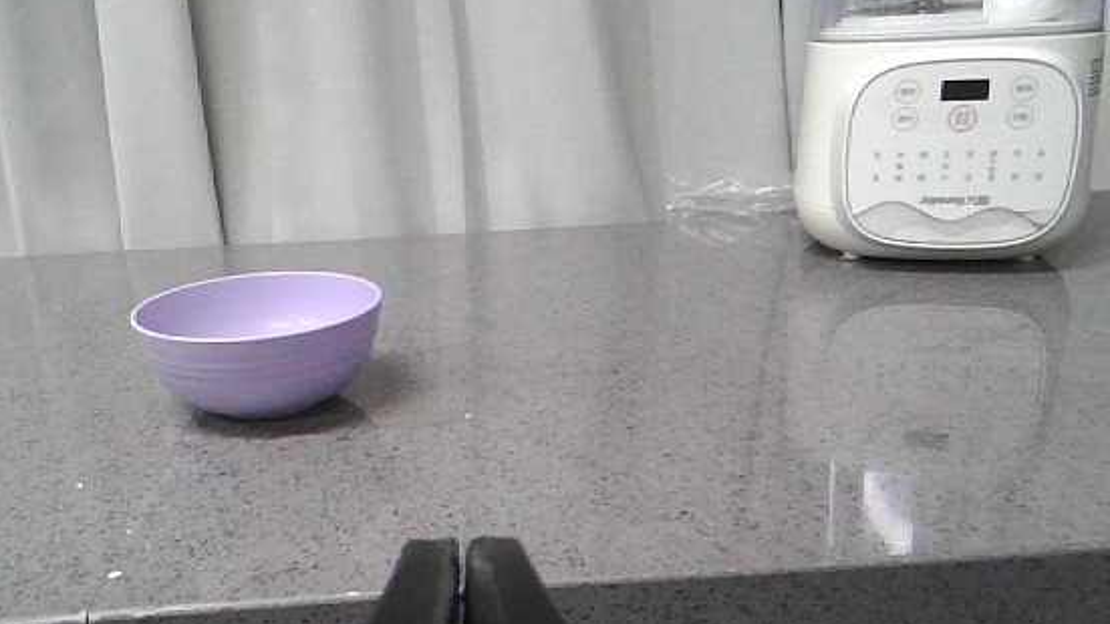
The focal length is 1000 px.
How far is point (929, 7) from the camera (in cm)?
76.9
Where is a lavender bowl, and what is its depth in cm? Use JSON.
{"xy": [248, 345], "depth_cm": 48.1}
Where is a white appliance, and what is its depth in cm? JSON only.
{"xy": [959, 33], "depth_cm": 70.2}
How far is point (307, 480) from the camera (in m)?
0.46
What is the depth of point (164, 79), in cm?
91.2
